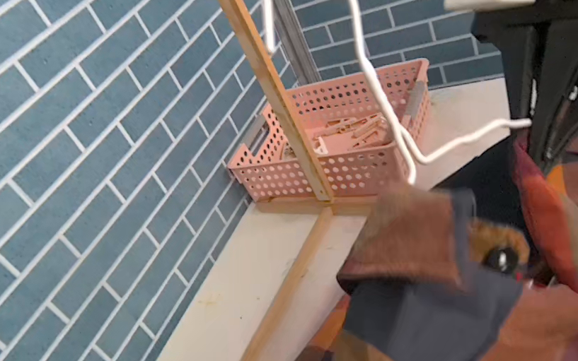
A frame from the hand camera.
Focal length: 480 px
**Question:** Compute the depth of the surface at [264, 307] in camera coordinates.
**Answer:** 24.1 in.

**Question:** Quick one: depth of the surface at [455, 295]?
**Answer:** 7.6 in.

**Question:** which one is more distant the surface at [392, 58] or the surface at [134, 140]
**Answer:** The surface at [392, 58].

**Question:** Could you check if the surface at [375, 186] is closer to the camera than 20 in? Yes or no?
**Answer:** No.

**Question:** For the log: distance between the surface at [66, 345] and the surface at [134, 140]?
**Answer:** 10.0 in.

**Question:** Tell me how far into the scene the surface at [232, 132] sits, measured from the camera.
**Answer:** 30.9 in.

**Question:** Find the distance between the surface at [66, 345] and the camera.
**Answer:** 21.3 in.

